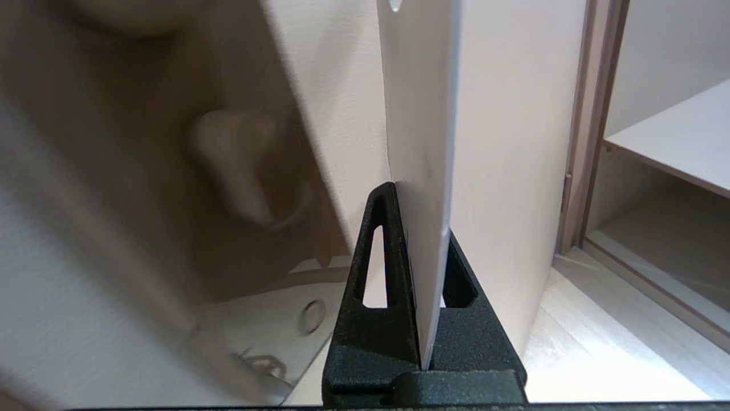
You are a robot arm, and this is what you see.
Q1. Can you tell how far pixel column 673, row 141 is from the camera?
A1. I'd estimate 83.8 cm.

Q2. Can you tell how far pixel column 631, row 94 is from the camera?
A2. I'd estimate 85.5 cm.

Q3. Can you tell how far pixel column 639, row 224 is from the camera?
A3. I'd estimate 108.6 cm.

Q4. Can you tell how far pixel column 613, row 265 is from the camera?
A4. I'd estimate 106.4 cm.

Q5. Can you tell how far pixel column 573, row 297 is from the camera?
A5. I'd estimate 105.2 cm.

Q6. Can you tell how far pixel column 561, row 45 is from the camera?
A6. I'd estimate 65.9 cm.

